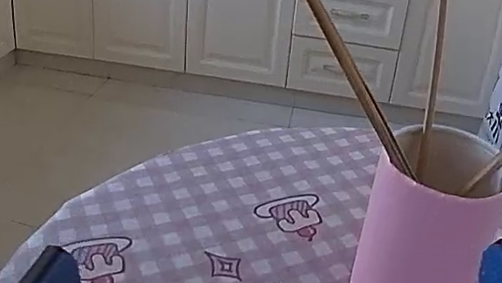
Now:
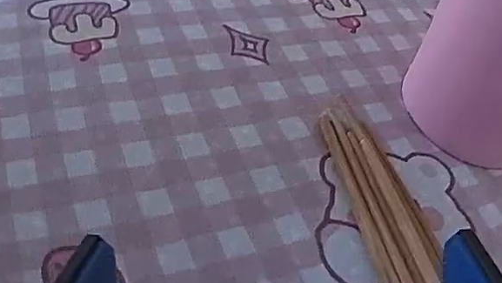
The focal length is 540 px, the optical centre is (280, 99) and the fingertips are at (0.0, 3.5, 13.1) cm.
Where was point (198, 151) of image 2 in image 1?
out of view
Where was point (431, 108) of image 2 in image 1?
out of view
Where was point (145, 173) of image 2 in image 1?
out of view
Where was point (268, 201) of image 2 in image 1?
out of view
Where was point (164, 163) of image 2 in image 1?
out of view
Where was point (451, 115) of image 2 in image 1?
out of view
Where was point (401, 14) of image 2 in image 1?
[352, 214]
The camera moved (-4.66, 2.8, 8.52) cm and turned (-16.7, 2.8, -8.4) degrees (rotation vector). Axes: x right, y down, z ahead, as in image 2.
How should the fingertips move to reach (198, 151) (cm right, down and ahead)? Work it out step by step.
Same point in image 1: out of view, so can't triangulate
Depth by eye ≈ 22.0 cm
Right of the camera = (x - centre x) · depth / focal length = (198 - 280) · 22.0 / 540 = -3.3 cm
Down from the camera = (y - centre y) · depth / focal length = (151 - 99) · 22.0 / 540 = 2.1 cm
Offset = (right, down, depth) - fingertips = (-3.3, 2.1, 22.0) - (0.0, 3.5, 13.1) = (-3.3, -1.4, 8.9) cm
Is that point where the fingertips would close? no
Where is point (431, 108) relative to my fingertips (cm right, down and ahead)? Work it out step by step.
Same point in image 1: out of view, so can't triangulate
Depth by eye ≈ 25.7 cm
Right of the camera ≈ 7.4 cm
Down from the camera ≈ 0.4 cm
Offset = (right, down, depth) - fingertips = (7.4, 0.4, 25.7) - (0.0, 3.5, 13.1) = (7.4, -3.1, 12.6) cm
Is that point where the fingertips would close? no
